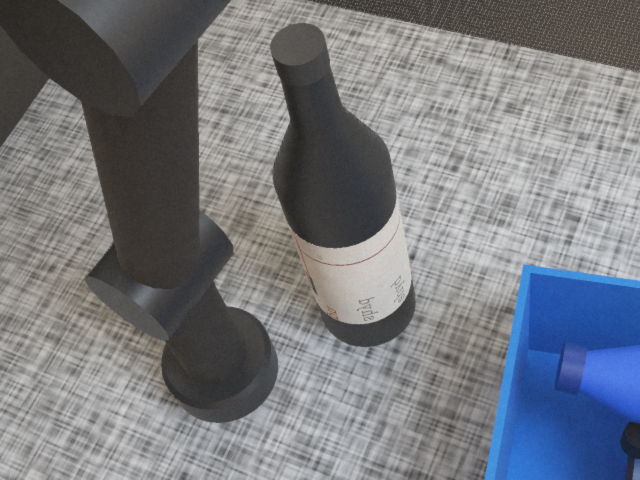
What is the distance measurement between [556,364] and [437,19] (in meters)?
1.49

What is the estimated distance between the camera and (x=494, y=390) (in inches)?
28.61

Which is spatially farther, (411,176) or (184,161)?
(411,176)

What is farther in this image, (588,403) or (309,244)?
(588,403)

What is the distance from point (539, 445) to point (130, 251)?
1.090 ft

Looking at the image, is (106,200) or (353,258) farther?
(353,258)

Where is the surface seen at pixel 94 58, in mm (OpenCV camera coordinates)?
(-75, -60, 328)

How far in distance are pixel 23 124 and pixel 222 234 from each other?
0.41 m

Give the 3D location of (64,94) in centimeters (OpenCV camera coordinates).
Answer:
(-24.7, -14.1, 95.4)

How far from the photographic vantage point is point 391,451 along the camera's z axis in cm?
71.6

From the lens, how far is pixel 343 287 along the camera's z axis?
0.68 meters

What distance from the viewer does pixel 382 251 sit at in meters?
0.66

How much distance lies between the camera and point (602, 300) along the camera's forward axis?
644mm

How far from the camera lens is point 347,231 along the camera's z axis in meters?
0.62

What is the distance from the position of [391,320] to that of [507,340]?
0.295 ft

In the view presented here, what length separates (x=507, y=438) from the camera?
0.64 meters

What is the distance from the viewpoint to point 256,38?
0.95 metres
